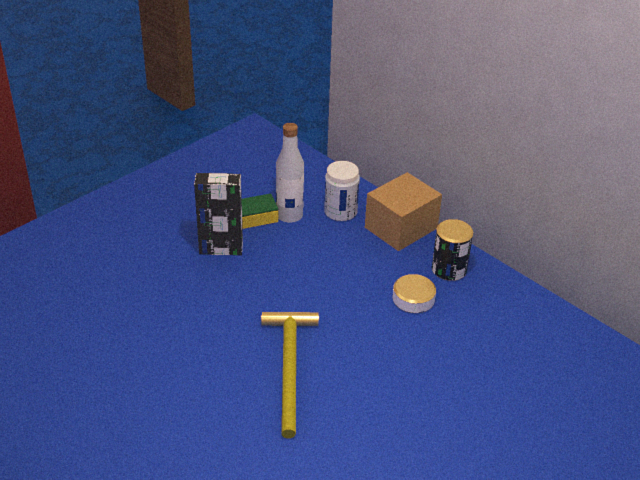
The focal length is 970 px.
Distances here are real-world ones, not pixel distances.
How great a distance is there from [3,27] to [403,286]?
324.3 centimetres

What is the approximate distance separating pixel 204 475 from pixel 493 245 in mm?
1130

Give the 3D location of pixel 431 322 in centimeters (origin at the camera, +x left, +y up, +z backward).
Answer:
(-21.9, -16.2, -190.1)

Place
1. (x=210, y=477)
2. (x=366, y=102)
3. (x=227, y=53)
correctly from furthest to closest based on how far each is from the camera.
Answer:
(x=227, y=53) → (x=366, y=102) → (x=210, y=477)

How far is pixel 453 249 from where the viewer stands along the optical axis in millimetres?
1938

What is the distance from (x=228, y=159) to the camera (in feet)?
7.574

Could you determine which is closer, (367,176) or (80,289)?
(80,289)

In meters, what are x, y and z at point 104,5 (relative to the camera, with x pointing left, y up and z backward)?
(1.049, 1.142, -4.703)

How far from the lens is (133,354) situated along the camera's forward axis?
1815 mm

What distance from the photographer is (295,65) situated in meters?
4.304

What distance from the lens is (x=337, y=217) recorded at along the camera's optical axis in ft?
6.974

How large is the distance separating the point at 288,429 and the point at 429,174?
105.3cm

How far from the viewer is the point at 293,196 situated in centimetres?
208.6

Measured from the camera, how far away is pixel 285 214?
211.8 cm

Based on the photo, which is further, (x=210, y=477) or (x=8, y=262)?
(x=8, y=262)

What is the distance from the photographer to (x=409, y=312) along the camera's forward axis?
1.916 metres

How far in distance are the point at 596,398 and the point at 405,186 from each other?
60.8 cm
